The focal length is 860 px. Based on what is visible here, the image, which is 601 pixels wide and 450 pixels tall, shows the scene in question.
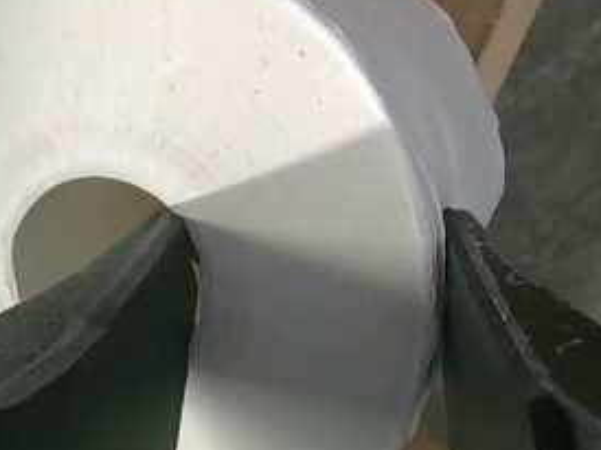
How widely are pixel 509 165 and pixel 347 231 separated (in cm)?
35.8

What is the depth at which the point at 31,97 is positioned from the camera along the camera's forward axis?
13.6cm

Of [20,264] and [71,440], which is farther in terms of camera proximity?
[20,264]

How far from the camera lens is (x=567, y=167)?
441mm

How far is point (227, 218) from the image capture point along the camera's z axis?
0.434 ft

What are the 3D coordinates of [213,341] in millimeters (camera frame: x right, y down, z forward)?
(-13, 18, 139)

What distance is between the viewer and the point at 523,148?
46.1cm

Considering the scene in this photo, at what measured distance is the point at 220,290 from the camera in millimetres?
136

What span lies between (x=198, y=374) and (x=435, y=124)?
0.184 feet

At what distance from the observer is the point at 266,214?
13.0 cm

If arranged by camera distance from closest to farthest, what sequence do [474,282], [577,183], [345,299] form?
[474,282] → [345,299] → [577,183]

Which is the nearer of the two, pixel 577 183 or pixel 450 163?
pixel 450 163

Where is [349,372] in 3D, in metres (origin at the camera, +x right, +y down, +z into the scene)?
(0.008, 0.022, 0.134)

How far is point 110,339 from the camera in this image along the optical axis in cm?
9.5

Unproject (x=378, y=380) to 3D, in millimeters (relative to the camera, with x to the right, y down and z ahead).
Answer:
(12, 23, 133)

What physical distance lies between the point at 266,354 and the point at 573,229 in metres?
0.33

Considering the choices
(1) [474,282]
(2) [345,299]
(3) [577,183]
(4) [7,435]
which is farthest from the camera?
(3) [577,183]

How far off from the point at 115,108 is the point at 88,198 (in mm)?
20

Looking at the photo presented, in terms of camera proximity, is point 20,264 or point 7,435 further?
point 20,264

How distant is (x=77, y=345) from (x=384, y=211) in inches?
2.05

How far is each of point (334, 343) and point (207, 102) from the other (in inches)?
1.62

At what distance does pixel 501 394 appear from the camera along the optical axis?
9.2cm

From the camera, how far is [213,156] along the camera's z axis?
130mm
